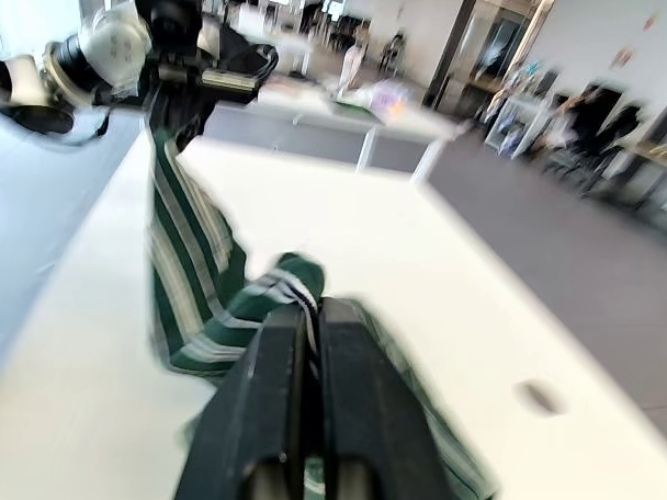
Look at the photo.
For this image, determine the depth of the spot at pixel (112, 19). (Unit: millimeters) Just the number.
297

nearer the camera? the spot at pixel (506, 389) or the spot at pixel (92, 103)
spot at pixel (92, 103)

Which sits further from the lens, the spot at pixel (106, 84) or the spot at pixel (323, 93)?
spot at pixel (323, 93)

